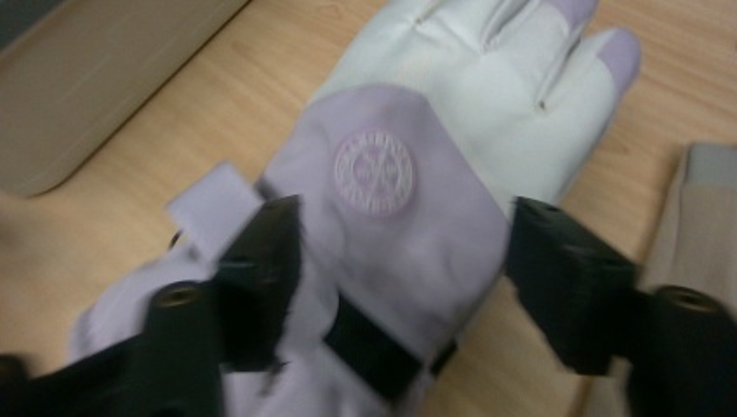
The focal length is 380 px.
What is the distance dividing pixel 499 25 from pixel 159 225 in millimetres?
194

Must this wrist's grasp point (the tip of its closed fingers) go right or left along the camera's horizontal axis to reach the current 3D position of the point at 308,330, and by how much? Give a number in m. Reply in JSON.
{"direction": "left", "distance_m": 0.023}

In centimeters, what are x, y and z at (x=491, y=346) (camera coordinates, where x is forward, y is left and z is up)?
(16.5, -5.4, -6.1)

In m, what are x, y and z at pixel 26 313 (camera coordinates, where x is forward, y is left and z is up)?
(0.196, 0.178, -0.055)

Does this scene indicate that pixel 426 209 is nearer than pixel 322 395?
No

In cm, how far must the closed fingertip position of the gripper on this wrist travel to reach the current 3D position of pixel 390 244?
1.0

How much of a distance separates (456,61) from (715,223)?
13.5cm

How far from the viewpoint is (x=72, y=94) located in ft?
0.65

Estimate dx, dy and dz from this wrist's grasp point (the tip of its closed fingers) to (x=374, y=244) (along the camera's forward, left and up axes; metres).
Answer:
(0.008, 0.007, -0.005)

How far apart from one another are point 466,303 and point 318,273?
1.98 inches

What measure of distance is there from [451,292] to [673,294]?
6.1 cm

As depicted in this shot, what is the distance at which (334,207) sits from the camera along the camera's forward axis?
122 mm

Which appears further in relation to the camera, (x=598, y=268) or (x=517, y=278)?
(x=517, y=278)

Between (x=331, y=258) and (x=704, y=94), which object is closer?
(x=331, y=258)

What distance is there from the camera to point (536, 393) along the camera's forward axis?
0.514 ft

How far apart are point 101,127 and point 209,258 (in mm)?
181

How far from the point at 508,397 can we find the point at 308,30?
0.24 m

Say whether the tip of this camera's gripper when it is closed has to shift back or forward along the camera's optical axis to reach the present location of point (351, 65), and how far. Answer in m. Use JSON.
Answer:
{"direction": "forward", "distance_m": 0.032}

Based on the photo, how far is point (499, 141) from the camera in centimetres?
12.9

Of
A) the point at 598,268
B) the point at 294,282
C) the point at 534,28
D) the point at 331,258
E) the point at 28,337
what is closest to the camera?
the point at 598,268

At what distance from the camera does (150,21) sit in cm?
21.3

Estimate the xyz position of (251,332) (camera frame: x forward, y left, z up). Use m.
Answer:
(0.070, 0.022, -0.023)

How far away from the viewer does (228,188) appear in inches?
4.99

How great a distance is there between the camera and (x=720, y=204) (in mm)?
164

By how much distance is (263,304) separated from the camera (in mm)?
69

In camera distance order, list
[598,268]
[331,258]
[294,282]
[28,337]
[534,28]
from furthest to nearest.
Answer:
[28,337]
[534,28]
[331,258]
[294,282]
[598,268]

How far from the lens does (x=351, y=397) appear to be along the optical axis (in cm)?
10.5
